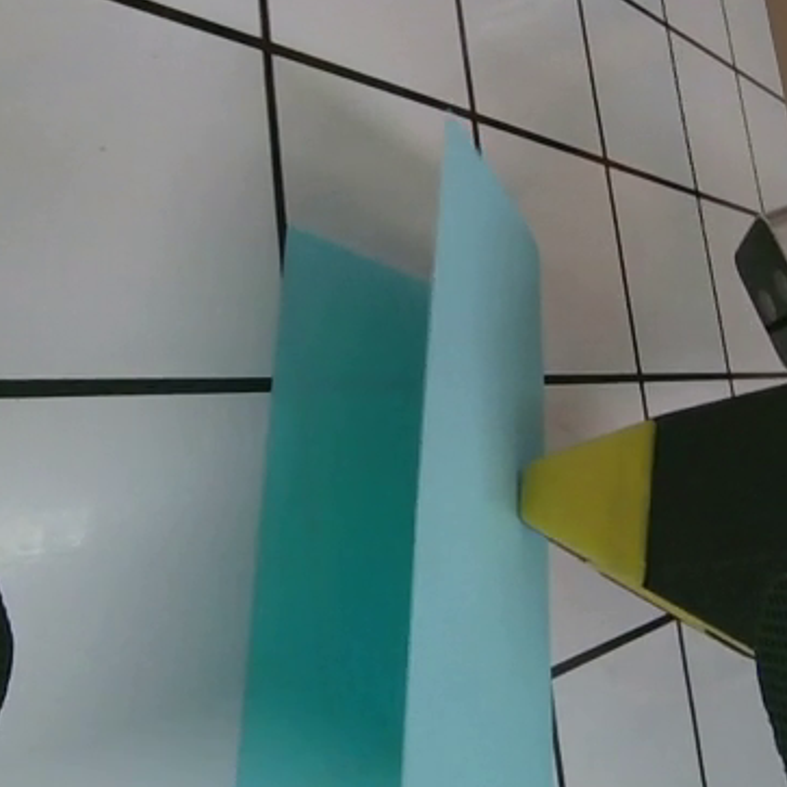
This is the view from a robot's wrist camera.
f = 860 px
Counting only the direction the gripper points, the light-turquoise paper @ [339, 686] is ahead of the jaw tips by 87 mm.
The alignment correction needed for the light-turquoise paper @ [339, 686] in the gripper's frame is 10 mm to the left and 119 mm down.
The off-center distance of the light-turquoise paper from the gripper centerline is 10 mm to the left.
